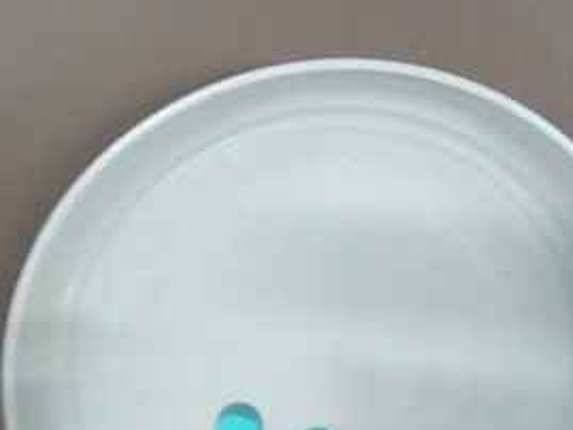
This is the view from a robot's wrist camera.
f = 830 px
(1) What's the spatial distance between the surface at column 395, row 220 and the surface at column 145, row 233?
Solution: 3.0 in
(2) Tell me how far into the scene the surface at column 145, row 233 sits, measured from the camera.
Solution: 9.7 in
(3) I need the actual distance from the surface at column 99, row 273 to the surface at column 412, row 224, not the on-screen one.
Solution: 3.7 in
(4) depth of the surface at column 503, row 171
Solution: 9.5 in
